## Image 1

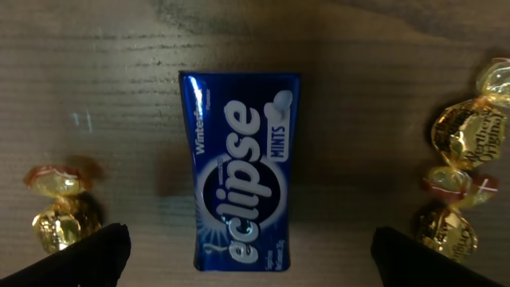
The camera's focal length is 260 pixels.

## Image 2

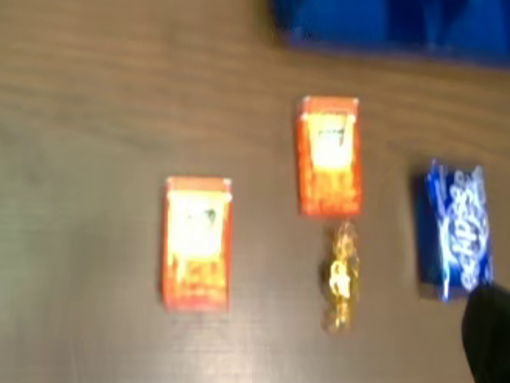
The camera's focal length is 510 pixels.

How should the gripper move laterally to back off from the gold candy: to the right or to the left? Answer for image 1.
left
